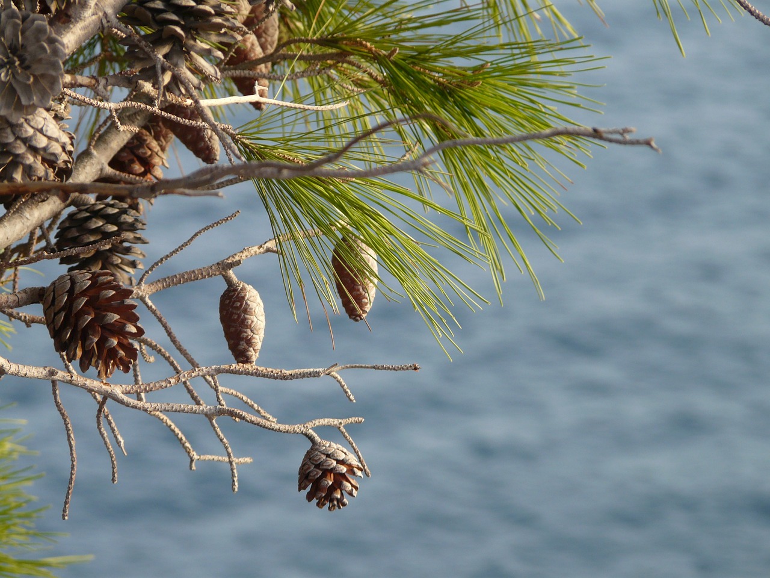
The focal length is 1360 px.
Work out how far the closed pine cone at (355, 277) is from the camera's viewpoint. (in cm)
99.5 cm

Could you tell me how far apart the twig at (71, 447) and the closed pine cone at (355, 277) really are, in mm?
236 mm

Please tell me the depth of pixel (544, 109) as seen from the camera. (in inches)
40.3 in

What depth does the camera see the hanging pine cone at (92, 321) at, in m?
0.881 m

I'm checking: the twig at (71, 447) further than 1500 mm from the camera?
No

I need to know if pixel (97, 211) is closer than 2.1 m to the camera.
Yes

